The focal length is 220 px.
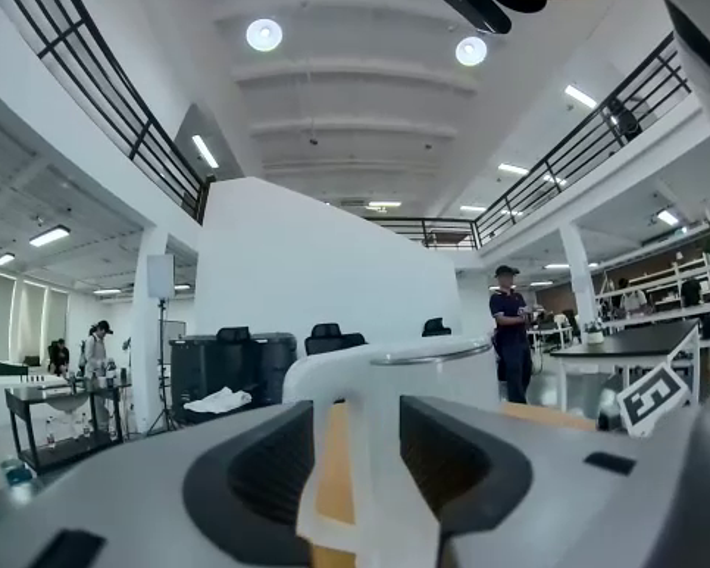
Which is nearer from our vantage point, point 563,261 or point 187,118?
point 187,118

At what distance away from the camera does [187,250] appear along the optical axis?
298.2 cm

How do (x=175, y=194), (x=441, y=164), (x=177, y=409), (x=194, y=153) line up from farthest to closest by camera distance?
(x=441, y=164), (x=194, y=153), (x=175, y=194), (x=177, y=409)

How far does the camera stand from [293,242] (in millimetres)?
3288

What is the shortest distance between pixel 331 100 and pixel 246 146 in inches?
96.70

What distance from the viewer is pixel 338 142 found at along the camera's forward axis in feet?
19.695

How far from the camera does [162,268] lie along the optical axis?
1.689m

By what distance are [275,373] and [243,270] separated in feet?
5.628

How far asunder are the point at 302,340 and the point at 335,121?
18.536 ft

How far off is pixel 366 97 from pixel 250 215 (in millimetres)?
4322

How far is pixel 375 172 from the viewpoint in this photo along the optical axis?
24.369 ft

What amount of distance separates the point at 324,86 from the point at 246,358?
19.340 feet

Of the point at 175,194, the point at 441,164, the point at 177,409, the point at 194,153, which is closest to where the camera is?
the point at 177,409

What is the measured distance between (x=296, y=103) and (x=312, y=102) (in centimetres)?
40.6

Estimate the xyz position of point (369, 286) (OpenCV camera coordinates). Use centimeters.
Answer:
(21.6, 3.3, 327.1)

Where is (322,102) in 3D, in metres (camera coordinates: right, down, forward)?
(-0.825, -4.580, 4.714)

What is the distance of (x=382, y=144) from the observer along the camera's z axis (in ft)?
20.534

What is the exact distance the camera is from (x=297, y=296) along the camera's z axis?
3.097 m

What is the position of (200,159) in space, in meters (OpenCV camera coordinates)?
(-4.033, -3.278, 4.755)

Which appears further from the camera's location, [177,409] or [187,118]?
[187,118]

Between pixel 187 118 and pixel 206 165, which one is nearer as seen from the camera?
pixel 187 118

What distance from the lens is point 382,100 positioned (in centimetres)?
478.9

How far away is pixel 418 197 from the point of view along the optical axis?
8.982 meters
